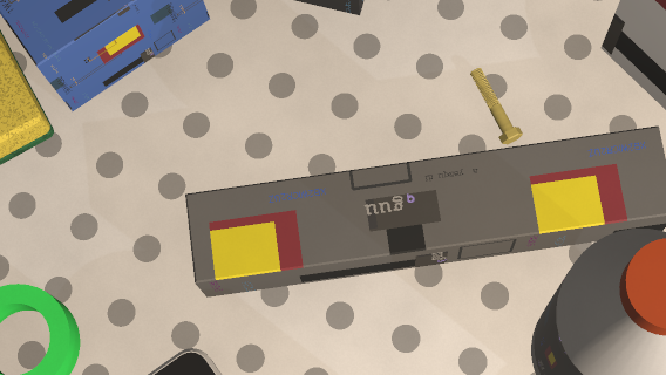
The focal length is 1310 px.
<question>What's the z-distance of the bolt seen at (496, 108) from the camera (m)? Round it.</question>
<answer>0.60 m.</answer>
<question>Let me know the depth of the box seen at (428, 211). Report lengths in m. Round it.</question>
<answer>0.56 m.</answer>
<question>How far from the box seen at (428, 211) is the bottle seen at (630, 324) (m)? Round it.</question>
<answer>0.14 m.</answer>
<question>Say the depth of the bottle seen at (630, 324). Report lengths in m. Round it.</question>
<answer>0.44 m.</answer>
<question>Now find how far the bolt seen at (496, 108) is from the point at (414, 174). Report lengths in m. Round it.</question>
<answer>0.06 m.</answer>
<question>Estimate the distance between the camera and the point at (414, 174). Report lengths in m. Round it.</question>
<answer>0.57 m.</answer>
